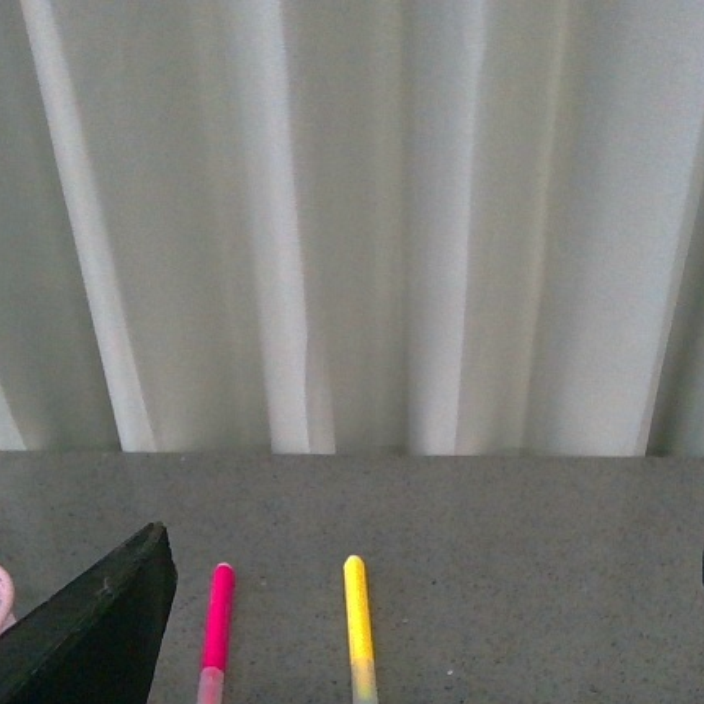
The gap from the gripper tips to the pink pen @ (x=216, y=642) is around 15 inches.
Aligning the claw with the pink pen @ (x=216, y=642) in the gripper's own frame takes 5 inches to the left and 11 inches down.
